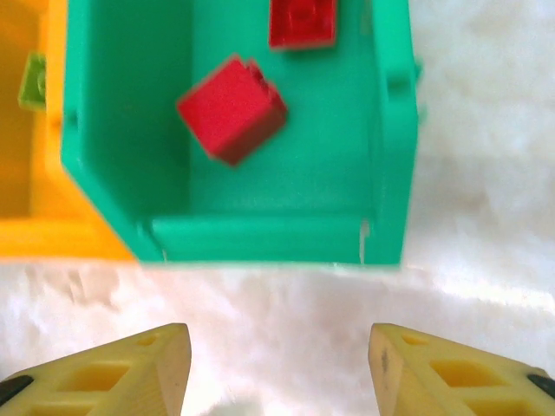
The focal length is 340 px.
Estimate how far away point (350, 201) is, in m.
0.171
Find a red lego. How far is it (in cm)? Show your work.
Location: (234, 110)
Opposite edges: (197, 140), (269, 83)
Apparent size = sqrt((269 - 197)^2 + (140 - 83)^2) = 92 px
Actual size ≈ 4.2 cm
Depth = focal length * actual size / apparent size = 340 * 4.2 / 92 = 15.5 cm
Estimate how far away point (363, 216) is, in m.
0.130
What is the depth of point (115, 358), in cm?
7.0
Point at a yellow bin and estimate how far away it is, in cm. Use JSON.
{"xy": [50, 230], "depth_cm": 16.7}
